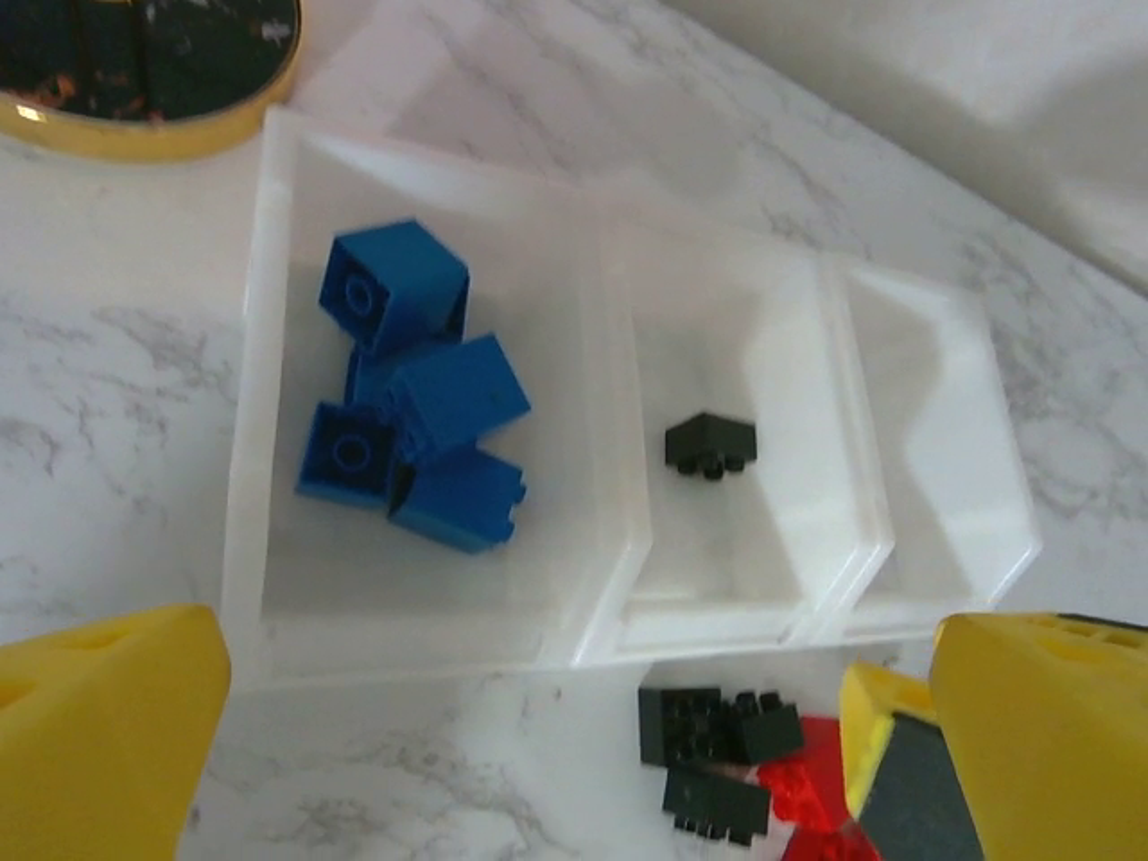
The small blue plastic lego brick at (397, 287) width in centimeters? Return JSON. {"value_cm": 5.5}
